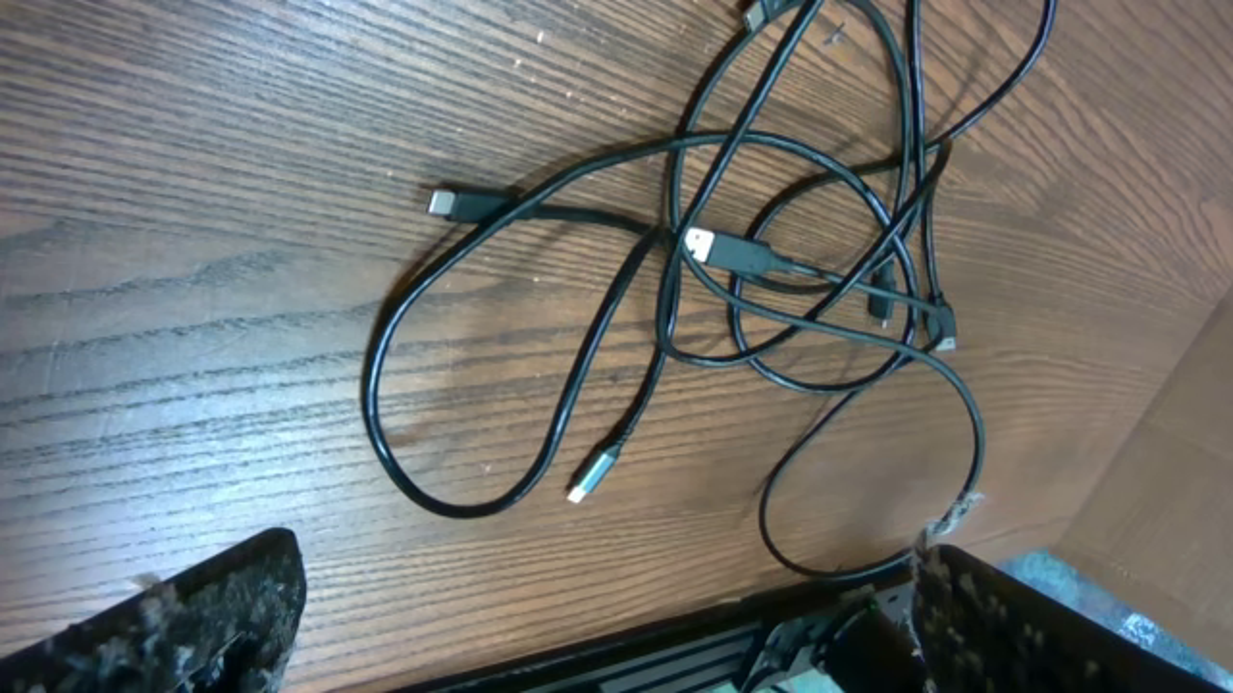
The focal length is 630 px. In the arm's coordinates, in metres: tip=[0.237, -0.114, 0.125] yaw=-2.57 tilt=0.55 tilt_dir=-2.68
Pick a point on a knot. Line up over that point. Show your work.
Knot: at (773, 270)
Going straight down, the gripper lands at: (386, 266)
Gap right in the picture ≈ 0.167 m
Gap up in the picture ≈ -0.034 m
Picture right, in the arm's axes = (cos(yaw), sin(yaw)) = (cos(-2.57), sin(-2.57)) = (-0.841, -0.541)
Picture up, in the arm's axes = (-sin(yaw), cos(yaw)) = (0.541, -0.841)
Move = gap right × picture right + gap up × picture up = 0.167 × (-0.841, -0.541) + (-0.034) × (0.541, -0.841) = (-0.159, -0.062) m
New position = tip + move = (0.237, -0.114) + (-0.159, -0.062) = (0.078, -0.176) m
Length of the move = √((-0.159)² + (-0.062)²) = 0.171 m
Lined up to begin with (within 0.02 m)? 0.171 ≥ 0.02, so no
